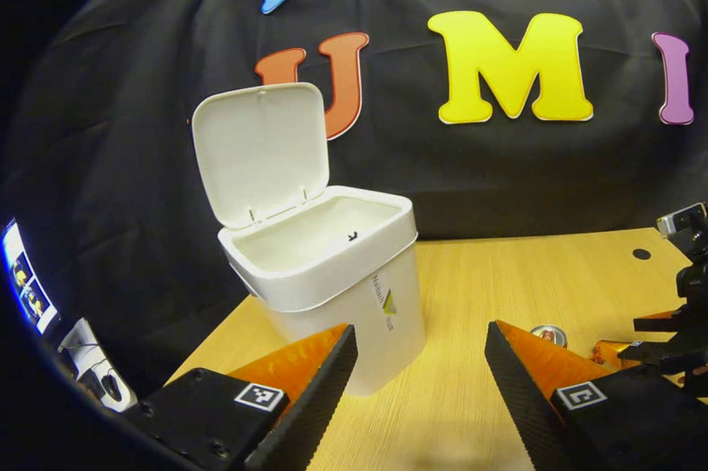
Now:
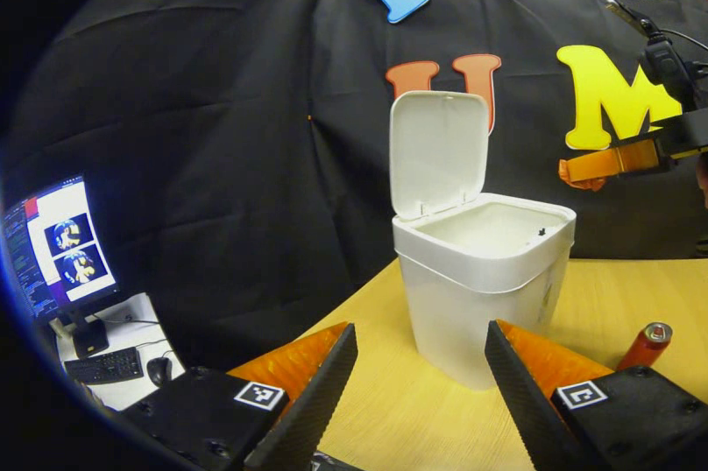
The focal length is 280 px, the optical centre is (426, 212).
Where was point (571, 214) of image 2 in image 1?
[407, 204]
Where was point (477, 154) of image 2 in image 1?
[314, 146]
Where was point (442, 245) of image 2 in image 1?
[241, 262]
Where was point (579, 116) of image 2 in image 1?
[453, 88]
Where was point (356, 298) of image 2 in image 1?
[242, 307]
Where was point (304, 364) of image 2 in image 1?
on the gripper
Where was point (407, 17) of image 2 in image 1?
[279, 5]
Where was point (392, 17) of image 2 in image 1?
[266, 7]
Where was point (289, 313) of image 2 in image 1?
[206, 323]
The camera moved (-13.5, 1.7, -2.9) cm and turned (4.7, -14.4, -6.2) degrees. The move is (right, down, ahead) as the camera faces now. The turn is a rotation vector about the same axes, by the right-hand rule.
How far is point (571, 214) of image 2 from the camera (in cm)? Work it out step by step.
Same point in image 1: (407, 204)
Lens distortion: too large to triangulate
Estimated depth: about 34.9 cm
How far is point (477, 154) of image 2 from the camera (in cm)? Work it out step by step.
Same point in image 1: (314, 146)
Lens distortion: too large to triangulate
Estimated depth: about 43.9 cm
